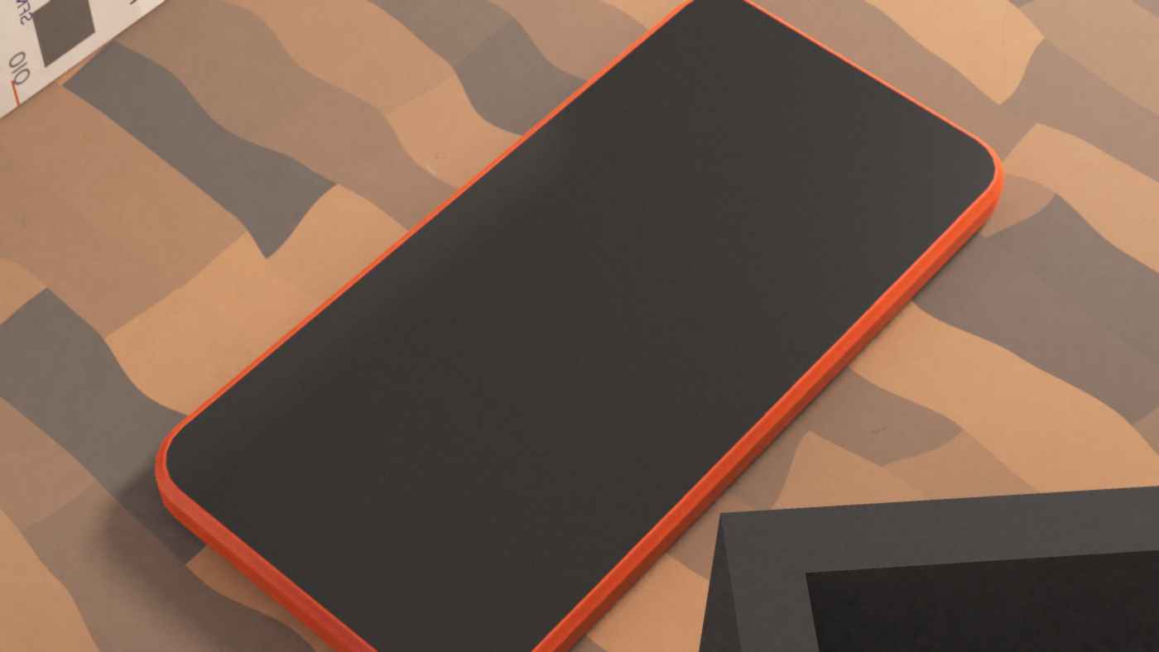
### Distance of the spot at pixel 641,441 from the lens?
34.5 cm

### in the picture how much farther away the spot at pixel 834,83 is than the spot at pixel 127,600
6.1 cm

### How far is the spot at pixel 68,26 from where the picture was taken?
39.4 cm

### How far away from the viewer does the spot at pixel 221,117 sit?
39.6 cm

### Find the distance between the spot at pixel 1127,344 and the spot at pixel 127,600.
17.8 cm

